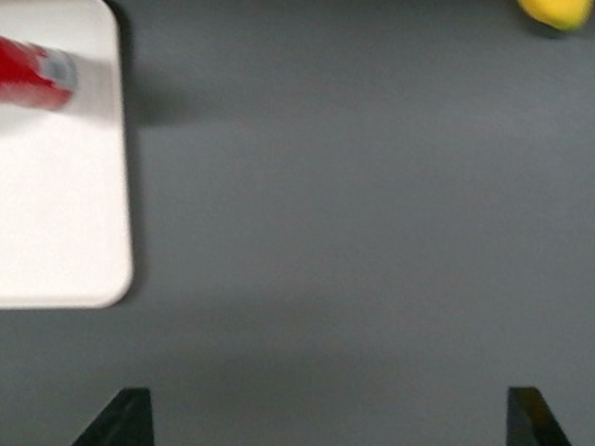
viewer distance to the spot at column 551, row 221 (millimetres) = 479
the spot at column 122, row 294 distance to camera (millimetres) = 540
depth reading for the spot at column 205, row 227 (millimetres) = 523
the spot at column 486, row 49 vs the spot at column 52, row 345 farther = spot at column 52, row 345
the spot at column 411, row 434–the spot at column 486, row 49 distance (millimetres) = 330
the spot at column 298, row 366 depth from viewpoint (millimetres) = 524
